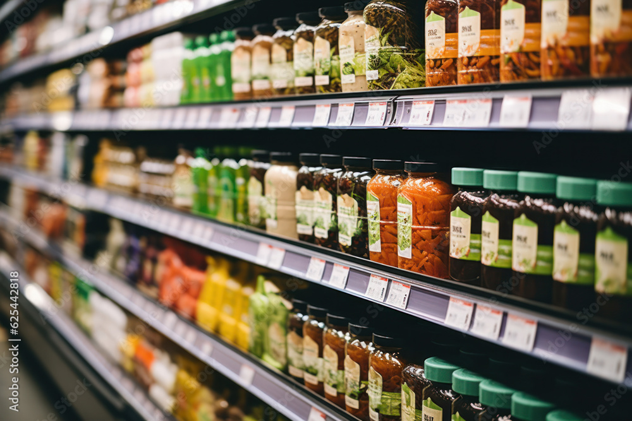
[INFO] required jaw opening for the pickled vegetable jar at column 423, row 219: 79 millimeters
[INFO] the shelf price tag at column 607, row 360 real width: 56 millimeters
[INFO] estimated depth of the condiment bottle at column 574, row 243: 1118 millimeters
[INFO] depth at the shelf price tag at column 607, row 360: 1045 millimeters
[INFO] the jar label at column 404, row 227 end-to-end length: 96 millimeters
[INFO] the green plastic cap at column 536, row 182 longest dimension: 48 millimeters
